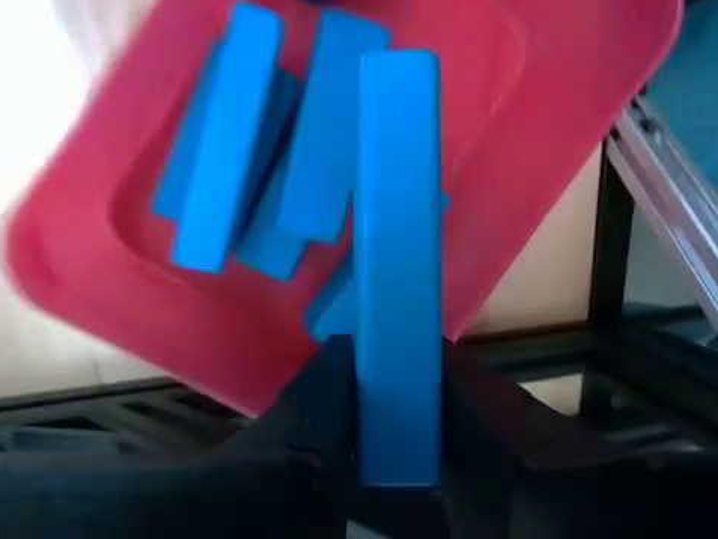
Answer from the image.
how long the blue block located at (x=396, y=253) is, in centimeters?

7 centimeters

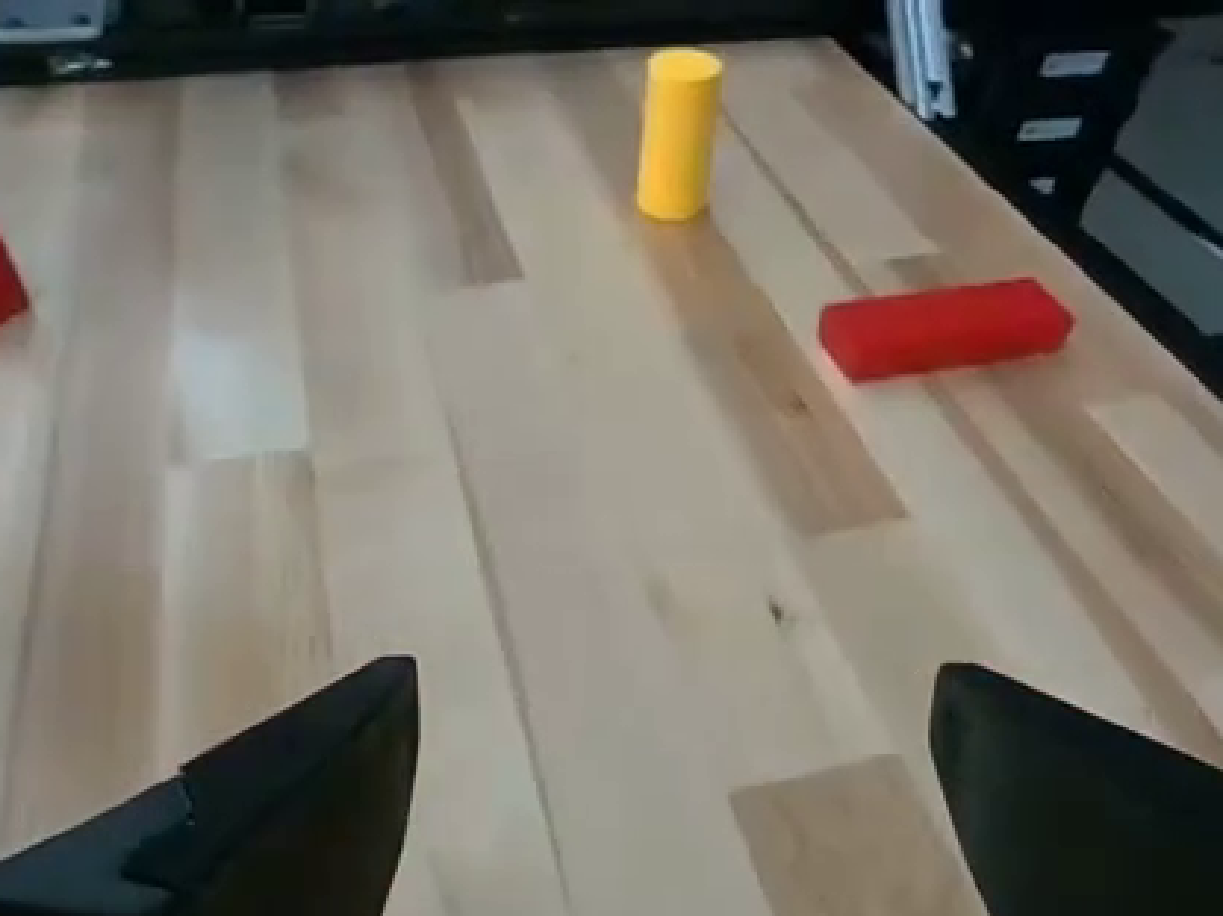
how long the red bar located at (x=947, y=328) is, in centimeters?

10 centimeters

